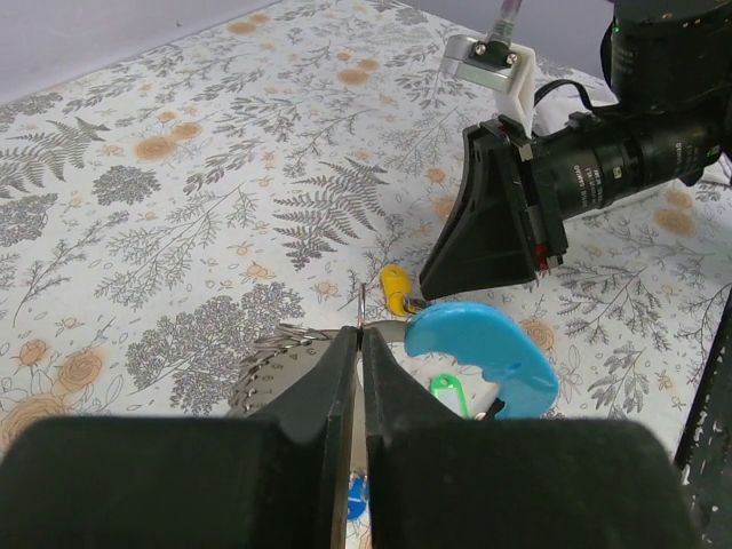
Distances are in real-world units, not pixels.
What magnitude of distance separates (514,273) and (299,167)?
0.247m

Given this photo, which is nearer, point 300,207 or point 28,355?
point 28,355

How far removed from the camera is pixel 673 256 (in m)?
0.405

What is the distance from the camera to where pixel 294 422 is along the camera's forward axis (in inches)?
2.90

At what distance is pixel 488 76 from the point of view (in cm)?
24.7

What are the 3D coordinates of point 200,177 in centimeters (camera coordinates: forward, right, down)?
(42.9, -16.3, -9.9)

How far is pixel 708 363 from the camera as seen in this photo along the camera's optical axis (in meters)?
0.338

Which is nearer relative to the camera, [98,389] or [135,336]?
[98,389]

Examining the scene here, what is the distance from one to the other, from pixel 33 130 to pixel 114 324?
283 mm

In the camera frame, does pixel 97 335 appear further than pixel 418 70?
No

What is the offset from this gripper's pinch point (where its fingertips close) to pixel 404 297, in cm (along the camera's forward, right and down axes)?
(20.5, 3.2, -0.5)

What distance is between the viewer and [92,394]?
0.292 meters

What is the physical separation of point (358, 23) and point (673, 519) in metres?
0.754

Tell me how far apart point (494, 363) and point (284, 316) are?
207 mm

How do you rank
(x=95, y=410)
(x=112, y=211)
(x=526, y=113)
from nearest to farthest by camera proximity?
1. (x=526, y=113)
2. (x=95, y=410)
3. (x=112, y=211)

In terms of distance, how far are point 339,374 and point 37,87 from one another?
0.606 meters

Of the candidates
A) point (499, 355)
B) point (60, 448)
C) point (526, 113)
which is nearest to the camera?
point (60, 448)

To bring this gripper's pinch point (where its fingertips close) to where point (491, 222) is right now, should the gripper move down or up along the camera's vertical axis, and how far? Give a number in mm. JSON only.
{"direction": "up", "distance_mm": 57}

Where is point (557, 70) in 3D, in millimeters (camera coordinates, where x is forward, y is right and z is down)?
(615, 264, -293)

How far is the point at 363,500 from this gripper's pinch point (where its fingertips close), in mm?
156

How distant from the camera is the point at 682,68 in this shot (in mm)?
226

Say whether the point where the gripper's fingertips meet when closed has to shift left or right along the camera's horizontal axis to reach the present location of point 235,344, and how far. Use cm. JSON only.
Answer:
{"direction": "left", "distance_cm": 9.3}

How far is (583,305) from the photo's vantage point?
36.4 cm

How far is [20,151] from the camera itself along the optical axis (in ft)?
1.433

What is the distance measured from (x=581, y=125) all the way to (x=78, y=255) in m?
0.389

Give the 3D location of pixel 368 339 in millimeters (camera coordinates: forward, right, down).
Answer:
(131, 0, 17)

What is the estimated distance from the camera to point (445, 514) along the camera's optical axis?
3.0 centimetres
